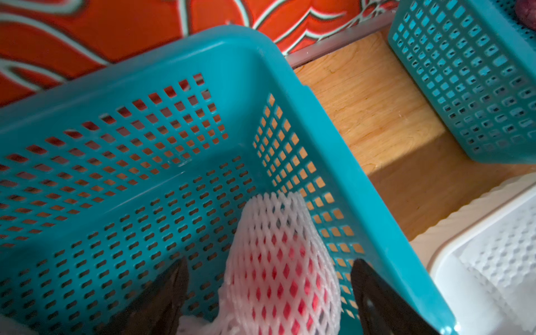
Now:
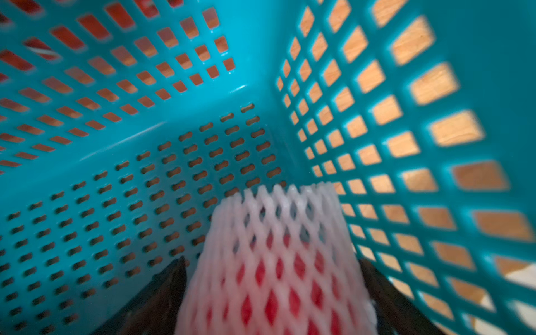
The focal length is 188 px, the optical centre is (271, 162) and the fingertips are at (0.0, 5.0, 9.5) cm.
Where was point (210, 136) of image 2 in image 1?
[214, 178]
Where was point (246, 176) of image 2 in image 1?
[238, 201]
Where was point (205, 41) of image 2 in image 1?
[208, 118]
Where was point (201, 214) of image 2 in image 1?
[209, 229]
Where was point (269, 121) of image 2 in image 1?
[250, 166]
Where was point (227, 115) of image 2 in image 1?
[224, 164]
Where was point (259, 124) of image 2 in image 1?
[244, 168]
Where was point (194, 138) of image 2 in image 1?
[203, 180]
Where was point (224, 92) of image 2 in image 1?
[221, 151]
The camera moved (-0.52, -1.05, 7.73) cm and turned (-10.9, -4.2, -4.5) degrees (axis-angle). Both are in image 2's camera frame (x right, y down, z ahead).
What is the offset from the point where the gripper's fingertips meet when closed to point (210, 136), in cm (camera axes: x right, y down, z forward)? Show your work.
In image 1: (214, 178)
Lens distortion: small
Without the rotation = (214, 178) rotated by (10.9, 4.2, 4.5) degrees = (229, 138)
Shift in x = 229 - 210 = 19 px
Pixels from centre = 229 - 271 = -42 px
Depth = (focal length * move right - pixels from centre * move ahead) / shift = (188 * (-0.52) - (-42) * 7.73) / 19 = (-97.76 - (-324.66)) / 19 = 226.9 / 19 = 11.9 cm
Right of the camera ~ -3.8 cm
Down from the camera ~ -1.5 cm
Offset = (right, down, depth) - fingertips = (-3.8, -1.5, 11.9) - (0.0, 5.0, 9.5) = (-3.8, -6.5, 2.4) cm
Between the fingers? no
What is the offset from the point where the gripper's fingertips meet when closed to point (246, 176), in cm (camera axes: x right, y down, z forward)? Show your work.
In image 1: (238, 201)
Lens distortion: small, but non-square pixels can throw off triangulation
Depth by eye ~ 12.5 cm
Right of the camera = (x - centre x) * depth / focal length = (246 - 271) * 12.5 / 188 = -1.7 cm
Down from the camera = (y - centre y) * depth / focal length = (176 - 162) * 12.5 / 188 = 0.9 cm
Offset = (right, down, depth) - fingertips = (-1.7, 0.9, 12.5) - (0.0, 5.0, 9.5) = (-1.7, -4.1, 3.0) cm
Between the fingers? no
